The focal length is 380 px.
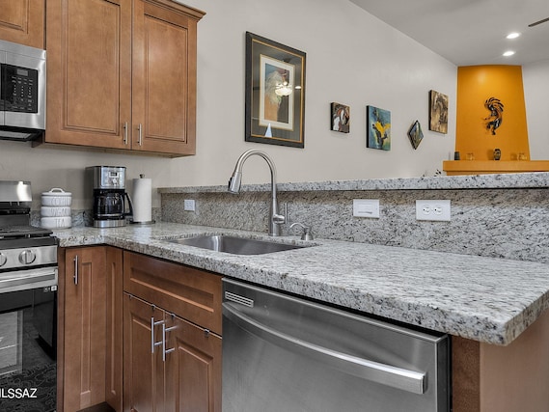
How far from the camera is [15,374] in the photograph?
1.50 meters

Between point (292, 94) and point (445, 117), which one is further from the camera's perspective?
point (445, 117)

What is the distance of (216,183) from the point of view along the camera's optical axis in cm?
293

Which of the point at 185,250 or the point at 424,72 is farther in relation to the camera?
the point at 424,72

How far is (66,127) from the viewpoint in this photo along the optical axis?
6.09 feet

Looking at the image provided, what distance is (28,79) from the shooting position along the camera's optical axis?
5.66ft

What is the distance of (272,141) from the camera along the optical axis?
10.3 ft

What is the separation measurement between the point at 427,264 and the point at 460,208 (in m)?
0.30

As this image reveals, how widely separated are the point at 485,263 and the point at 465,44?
16.4 feet

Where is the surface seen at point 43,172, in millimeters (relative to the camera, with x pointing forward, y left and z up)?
(2116, 1309, 191)

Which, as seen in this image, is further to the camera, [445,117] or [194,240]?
[445,117]

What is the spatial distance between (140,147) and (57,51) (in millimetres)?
602

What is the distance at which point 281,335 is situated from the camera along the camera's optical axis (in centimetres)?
91

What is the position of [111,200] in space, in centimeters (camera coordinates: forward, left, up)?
(211, 92, 3)

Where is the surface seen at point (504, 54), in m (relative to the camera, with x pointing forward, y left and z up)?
(5.48, -3.22, 2.13)

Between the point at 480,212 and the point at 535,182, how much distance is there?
176 millimetres

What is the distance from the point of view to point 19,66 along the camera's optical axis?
1701 millimetres

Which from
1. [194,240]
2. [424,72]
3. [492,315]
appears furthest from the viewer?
[424,72]

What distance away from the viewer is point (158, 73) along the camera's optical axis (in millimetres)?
2189

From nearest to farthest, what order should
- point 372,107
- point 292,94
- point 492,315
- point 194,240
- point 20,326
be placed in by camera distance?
point 492,315
point 20,326
point 194,240
point 292,94
point 372,107

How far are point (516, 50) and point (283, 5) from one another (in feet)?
12.8

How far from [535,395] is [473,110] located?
18.8 ft

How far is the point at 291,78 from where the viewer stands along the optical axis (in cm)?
325
